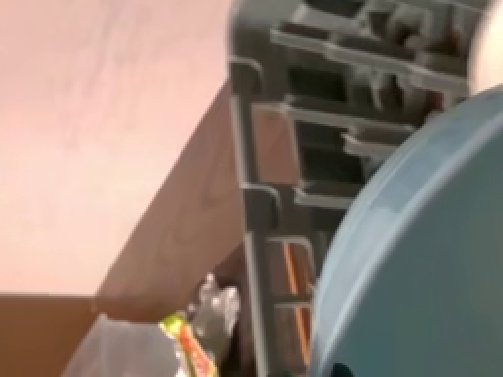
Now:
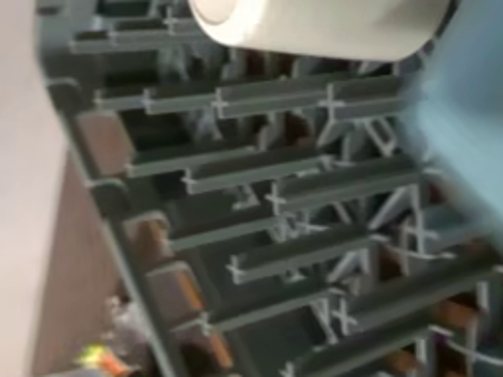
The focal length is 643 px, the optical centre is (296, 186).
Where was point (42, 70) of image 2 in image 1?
[229, 43]
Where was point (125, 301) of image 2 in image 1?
[222, 284]
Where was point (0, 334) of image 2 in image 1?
[87, 251]
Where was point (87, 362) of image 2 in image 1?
[167, 329]
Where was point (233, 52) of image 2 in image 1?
[446, 99]
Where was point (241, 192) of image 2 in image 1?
hidden
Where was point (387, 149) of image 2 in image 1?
out of view
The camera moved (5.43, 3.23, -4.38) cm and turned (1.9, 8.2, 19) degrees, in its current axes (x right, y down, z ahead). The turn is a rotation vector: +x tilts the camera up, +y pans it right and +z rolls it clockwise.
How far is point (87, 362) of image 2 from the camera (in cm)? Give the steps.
In image 1: (167, 329)
Lens distortion: small
With the camera's turn undone = (167, 329) rotated by (-1.9, -8.2, -19) degrees = (129, 408)
Parallax in y = 408 - 362 = 46 px
Pixels from centre = 408 - 186 = 222 px
Depth = (focal length * move down - pixels from centre * move ahead) / parallax = (643 * 3.23 - 222 * (-4.38)) / 46 = (2076.89 - (-972.36)) / 46 = 3049.25 / 46 = 66.3 cm
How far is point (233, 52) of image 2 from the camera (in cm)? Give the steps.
In image 1: (446, 99)
Lens distortion: small
With the camera's turn undone = (446, 99) rotated by (-1.9, -8.2, -19) degrees = (321, 94)
Parallax in x = 321 - 233 = 88 px
Pixels from centre = 321 - 296 = 25 px
Depth = (focal length * move right - pixels from centre * move ahead) / parallax = (643 * 5.43 - 25 * (-4.38)) / 88 = (3491.49 - (-109.5)) / 88 = 3600.99 / 88 = 40.9 cm
